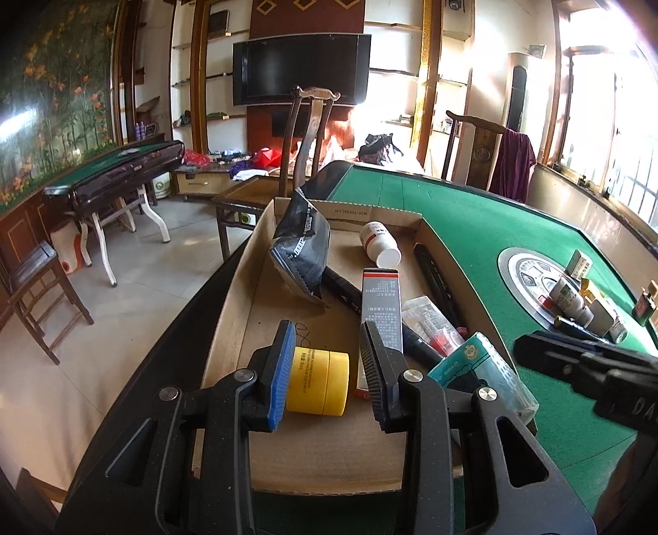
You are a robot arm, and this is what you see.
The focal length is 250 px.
What's nearer the camera in this picture, the black marker at [438, 280] or the green felt table at [472, 230]?
black marker
Does the camera see the white bottle at [380, 244] from a shorter distance than the black pouch at [302, 246]?
No.
I want to know how far the shallow cardboard box at [263, 296] is from the camera. (Unit: mm) Number only.
216
I'd like the distance from the camera to the yellow jar at [318, 380]. (Unit: mm) Number only.
126
What is the distance between the camera and the grey carton at [380, 304]? (Unit: mm) Number only.
164
So how much further back is the surface at [316, 159] than the tissue pack at [481, 370], then? (Unit: mm) Number only.
1085
Which is nearer to us in this shot, the surface at [369, 191] or the surface at [224, 394]?
surface at [224, 394]
When you look at this picture and think about how far things are from the camera, which would you say is nearer, the surface at [351, 123] or the surface at [253, 149]?
surface at [351, 123]
